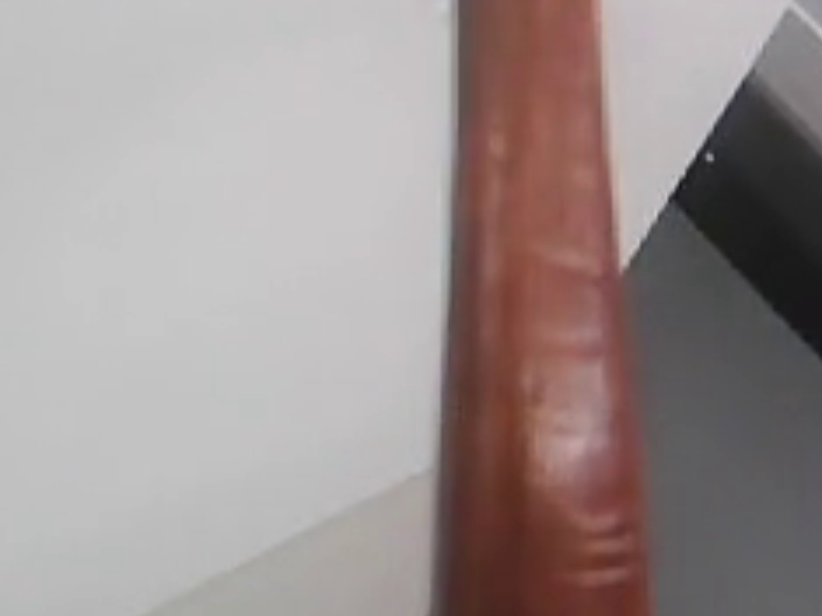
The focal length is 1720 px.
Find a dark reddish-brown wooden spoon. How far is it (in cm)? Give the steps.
Position in the image: (536, 306)
Endpoints: (445, 406), (631, 406)
Span in pixels = 631 - 445 = 186 px
Physical span ≈ 1.3 cm
Distance from the camera = focal length × physical span / span in pixels = 1720 × 1.3 / 186 = 12.0 cm
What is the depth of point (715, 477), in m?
1.034
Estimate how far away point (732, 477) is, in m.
1.031
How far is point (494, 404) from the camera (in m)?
0.116
